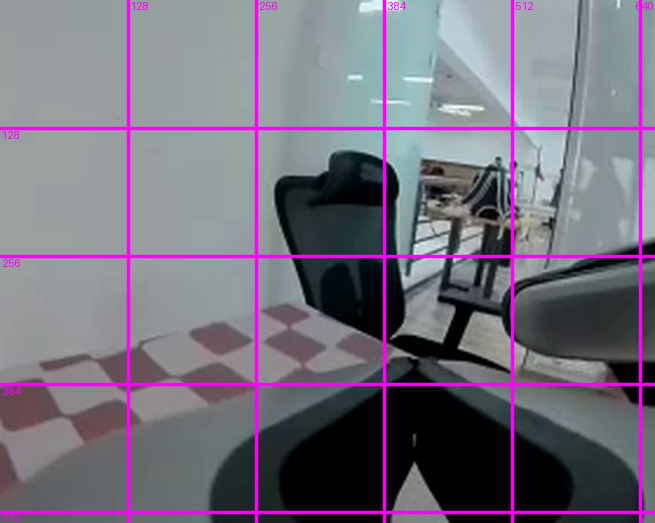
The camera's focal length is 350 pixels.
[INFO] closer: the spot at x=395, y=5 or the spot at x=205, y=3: The spot at x=205, y=3
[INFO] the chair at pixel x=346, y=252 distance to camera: 1.13 m
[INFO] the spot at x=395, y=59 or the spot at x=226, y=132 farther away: The spot at x=395, y=59
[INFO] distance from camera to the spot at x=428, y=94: 1.92 m
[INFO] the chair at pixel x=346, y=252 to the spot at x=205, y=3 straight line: 0.88 m
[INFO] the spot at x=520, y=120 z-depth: 1.92 m
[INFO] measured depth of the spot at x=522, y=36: 1.62 m
